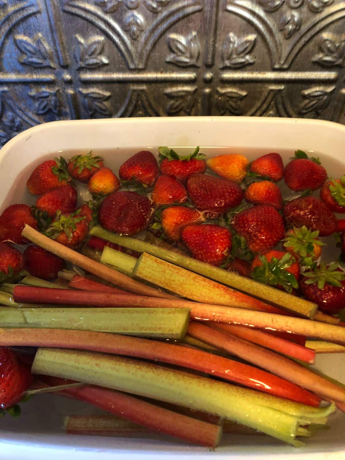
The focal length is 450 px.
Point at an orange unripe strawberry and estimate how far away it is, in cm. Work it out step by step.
Position in the image: (229, 166)
Endpoints: (206, 162), (246, 169)
Size in pixels = √((246 - 206)² + (169 - 162)²) = 41 px
True size ≈ 3.7 cm
Depth = focal length × true size / size in pixels = 450 × 3.7 / 41 = 40.6 cm
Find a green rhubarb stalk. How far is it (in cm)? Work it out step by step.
Position in the image: (181, 389)
Endpoints: (36, 355), (324, 419)
Size in pixels = √((324 - 36)² + (419 - 355)²) = 295 px
True size ≈ 19.3 cm
Depth = focal length × true size / size in pixels = 450 × 19.3 / 295 = 29.4 cm
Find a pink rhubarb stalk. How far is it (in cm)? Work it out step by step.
Position in the image: (145, 413)
Endpoints: (42, 377), (219, 440)
Size in pixels = √((219 - 42)² + (440 - 377)²) = 188 px
True size ≈ 12.5 cm
Depth = focal length × true size / size in pixels = 450 × 12.5 / 188 = 29.9 cm
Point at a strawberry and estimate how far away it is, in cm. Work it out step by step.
Position in the image: (213, 193)
Endpoints: (186, 186), (241, 199)
Size in pixels = √((241 - 186)² + (199 - 186)²) = 57 px
True size ≈ 4.9 cm
Depth = focal length × true size / size in pixels = 450 × 4.9 / 57 = 38.7 cm
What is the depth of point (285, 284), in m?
0.337
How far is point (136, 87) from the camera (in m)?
0.430
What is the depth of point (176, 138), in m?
0.413
